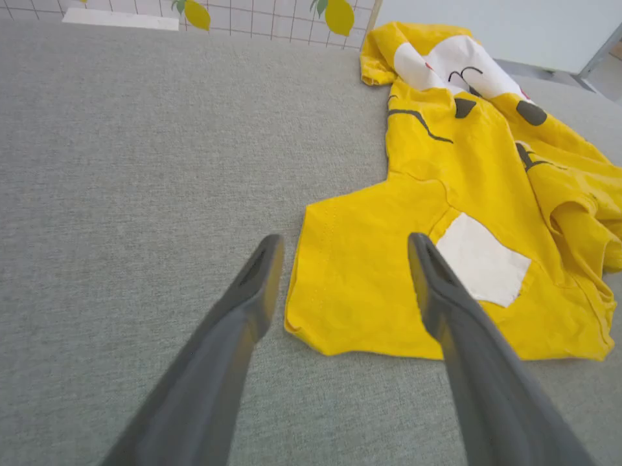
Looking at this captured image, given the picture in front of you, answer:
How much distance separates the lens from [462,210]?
8.54 inches

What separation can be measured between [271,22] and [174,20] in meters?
0.216

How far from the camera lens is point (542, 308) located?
0.615 ft

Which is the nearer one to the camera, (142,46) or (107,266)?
(107,266)

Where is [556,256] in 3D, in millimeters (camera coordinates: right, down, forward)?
(171, 17, 206)

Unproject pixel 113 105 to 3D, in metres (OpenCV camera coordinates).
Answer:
(-0.135, -0.088, 0.219)

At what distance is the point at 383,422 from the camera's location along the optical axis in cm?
15.0

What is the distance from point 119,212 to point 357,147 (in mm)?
166

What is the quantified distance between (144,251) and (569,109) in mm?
542

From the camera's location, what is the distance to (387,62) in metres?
0.315

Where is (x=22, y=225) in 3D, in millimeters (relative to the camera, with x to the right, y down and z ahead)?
(-145, -4, 163)

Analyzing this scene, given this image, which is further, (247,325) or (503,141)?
(503,141)

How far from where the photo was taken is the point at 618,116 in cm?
46.3

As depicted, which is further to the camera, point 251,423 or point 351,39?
point 351,39

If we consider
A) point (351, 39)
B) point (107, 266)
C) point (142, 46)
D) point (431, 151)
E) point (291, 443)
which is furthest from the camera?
point (351, 39)

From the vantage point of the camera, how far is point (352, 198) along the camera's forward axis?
0.655 ft

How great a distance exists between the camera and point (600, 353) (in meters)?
0.176

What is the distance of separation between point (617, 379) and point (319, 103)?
29.3 cm

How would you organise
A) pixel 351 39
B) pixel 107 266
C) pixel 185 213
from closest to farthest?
pixel 107 266 < pixel 185 213 < pixel 351 39

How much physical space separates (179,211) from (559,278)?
24.9 cm

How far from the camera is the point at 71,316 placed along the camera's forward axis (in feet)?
0.482

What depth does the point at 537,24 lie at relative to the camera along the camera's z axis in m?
1.040

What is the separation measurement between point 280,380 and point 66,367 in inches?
3.56
